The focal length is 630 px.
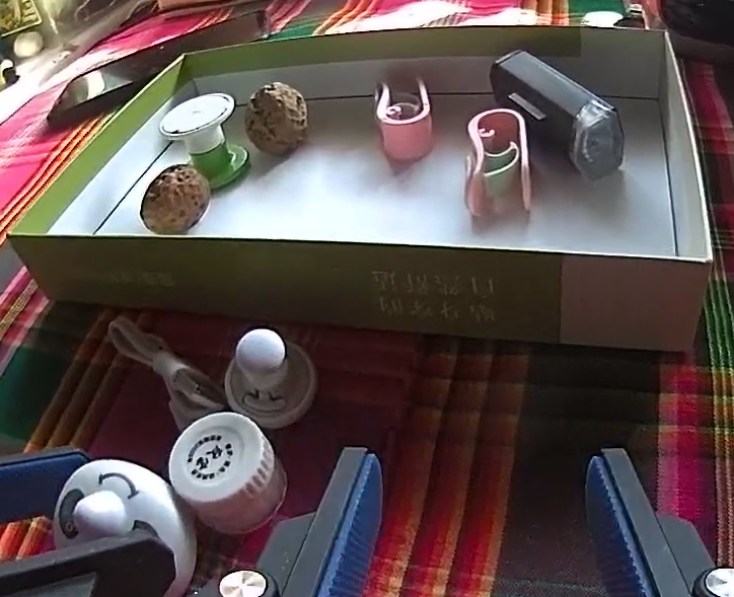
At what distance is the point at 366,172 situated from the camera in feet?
0.81

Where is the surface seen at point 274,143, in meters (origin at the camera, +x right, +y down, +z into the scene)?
(-0.041, -0.066, 0.262)

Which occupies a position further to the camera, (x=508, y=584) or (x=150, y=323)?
(x=150, y=323)

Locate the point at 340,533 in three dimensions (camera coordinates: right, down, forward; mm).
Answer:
(-5, 37, 94)

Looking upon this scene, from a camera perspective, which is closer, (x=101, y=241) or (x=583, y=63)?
(x=101, y=241)

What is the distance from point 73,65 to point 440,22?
0.34 meters

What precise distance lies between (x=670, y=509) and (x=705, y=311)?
67 millimetres

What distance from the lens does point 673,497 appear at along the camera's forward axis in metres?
0.13

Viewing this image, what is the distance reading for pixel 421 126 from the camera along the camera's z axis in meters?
0.24

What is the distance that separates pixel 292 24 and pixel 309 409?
0.32m

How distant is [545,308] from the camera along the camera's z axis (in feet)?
0.52

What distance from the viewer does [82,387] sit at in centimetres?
20.3

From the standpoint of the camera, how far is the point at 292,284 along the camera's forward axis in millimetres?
182

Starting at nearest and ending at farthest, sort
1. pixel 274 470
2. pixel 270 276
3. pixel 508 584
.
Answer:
pixel 508 584 → pixel 274 470 → pixel 270 276

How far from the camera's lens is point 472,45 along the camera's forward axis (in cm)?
25.8

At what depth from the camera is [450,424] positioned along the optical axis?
0.16 m

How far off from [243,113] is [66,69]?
29.1 cm

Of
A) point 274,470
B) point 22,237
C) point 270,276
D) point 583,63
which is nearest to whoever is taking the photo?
point 274,470

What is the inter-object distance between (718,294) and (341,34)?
201mm

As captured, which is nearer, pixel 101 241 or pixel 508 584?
pixel 508 584

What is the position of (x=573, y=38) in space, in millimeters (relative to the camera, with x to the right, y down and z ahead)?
(84, -112, 239)

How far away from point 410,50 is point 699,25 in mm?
142

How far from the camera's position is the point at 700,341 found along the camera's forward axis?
16.0 cm
